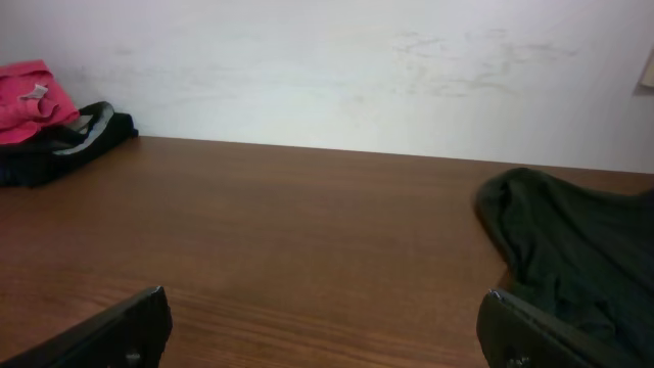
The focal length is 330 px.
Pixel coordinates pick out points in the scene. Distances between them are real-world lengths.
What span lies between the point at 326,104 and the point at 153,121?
1.232 feet

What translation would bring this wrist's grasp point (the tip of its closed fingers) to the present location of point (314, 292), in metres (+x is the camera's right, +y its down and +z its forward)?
(-0.010, 0.075, 0.235)

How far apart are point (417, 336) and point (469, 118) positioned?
40.6 centimetres

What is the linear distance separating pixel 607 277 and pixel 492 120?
30.0cm

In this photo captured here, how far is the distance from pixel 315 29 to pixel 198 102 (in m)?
0.274

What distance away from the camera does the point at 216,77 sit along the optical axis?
0.621m

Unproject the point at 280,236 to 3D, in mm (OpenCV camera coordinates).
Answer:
(-53, 66, 408)

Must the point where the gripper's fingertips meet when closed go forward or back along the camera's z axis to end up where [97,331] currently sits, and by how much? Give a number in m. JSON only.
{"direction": "back", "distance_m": 0.029}

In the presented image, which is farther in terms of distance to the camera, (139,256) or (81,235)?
(81,235)

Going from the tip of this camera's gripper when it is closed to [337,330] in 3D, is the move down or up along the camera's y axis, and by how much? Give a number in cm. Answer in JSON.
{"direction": "down", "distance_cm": 9.5}

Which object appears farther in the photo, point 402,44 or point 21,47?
point 21,47

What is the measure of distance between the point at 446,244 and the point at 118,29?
0.681 m

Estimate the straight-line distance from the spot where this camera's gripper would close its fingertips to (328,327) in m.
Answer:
0.219

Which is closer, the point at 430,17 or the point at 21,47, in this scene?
the point at 430,17

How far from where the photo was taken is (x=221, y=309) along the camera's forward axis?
31.2 cm

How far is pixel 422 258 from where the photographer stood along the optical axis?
1.216ft

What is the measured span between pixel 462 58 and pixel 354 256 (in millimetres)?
365

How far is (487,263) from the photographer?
0.360 m

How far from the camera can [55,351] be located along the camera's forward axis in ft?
0.190

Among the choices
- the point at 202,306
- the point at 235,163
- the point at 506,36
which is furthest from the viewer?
the point at 235,163

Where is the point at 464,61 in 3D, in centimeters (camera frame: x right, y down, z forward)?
(22.3, -19.2, 52.4)

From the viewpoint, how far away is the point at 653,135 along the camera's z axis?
515mm

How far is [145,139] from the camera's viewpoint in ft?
2.299

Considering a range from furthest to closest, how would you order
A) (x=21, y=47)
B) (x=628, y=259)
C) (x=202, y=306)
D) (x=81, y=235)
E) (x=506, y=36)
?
1. (x=21, y=47)
2. (x=506, y=36)
3. (x=81, y=235)
4. (x=628, y=259)
5. (x=202, y=306)

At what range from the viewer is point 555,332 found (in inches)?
2.62

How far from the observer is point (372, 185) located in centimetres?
51.6

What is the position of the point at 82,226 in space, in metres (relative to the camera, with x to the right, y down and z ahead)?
(-0.316, 0.057, 0.430)
